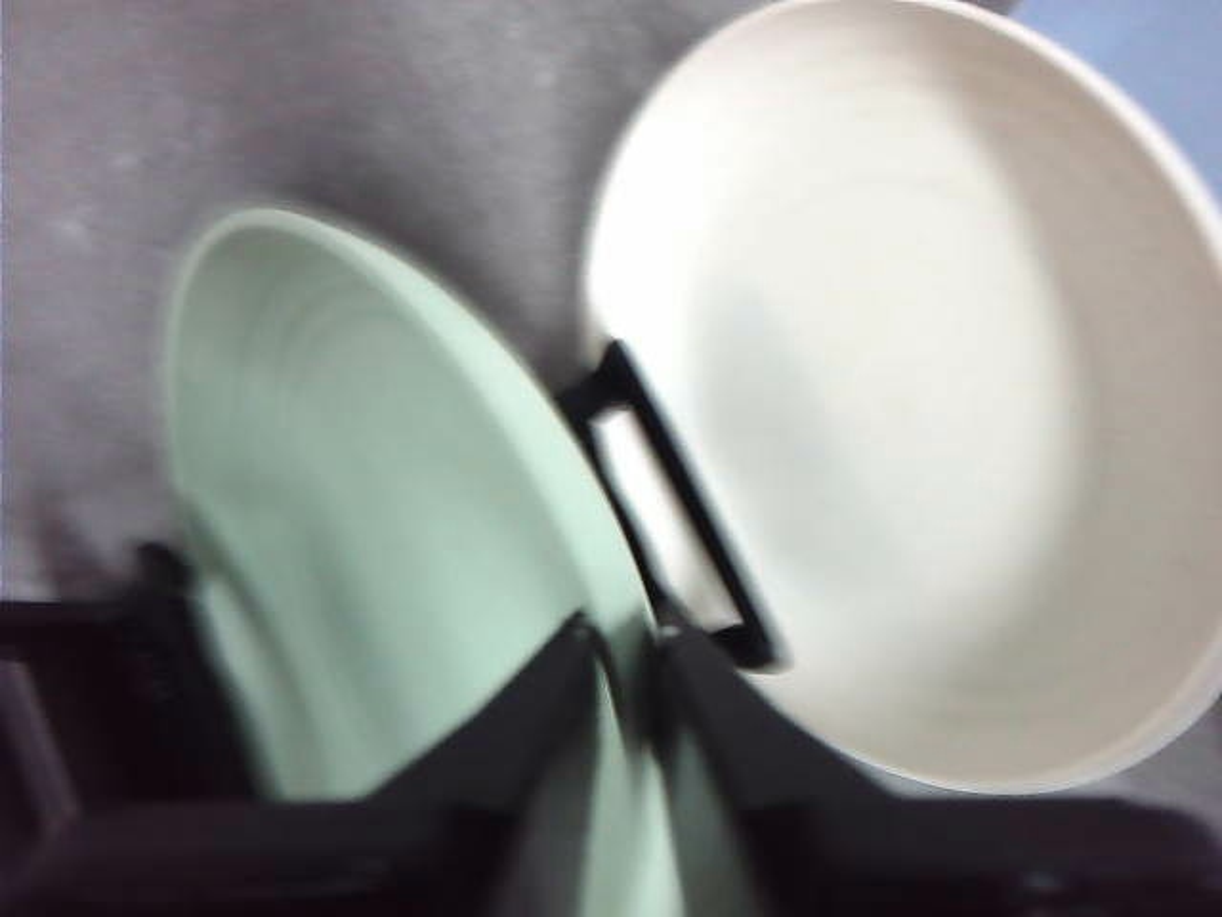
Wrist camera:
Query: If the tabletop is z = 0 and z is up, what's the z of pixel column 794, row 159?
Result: 11.9 cm
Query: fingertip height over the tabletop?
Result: 18.4 cm
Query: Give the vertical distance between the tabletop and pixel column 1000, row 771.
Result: 10.7 cm
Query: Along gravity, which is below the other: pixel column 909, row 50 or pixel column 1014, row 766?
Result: pixel column 1014, row 766
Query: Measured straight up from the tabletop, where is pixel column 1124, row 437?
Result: 16.1 cm
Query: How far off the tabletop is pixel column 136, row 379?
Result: 0.0 cm
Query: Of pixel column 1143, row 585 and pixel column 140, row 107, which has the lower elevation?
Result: pixel column 140, row 107
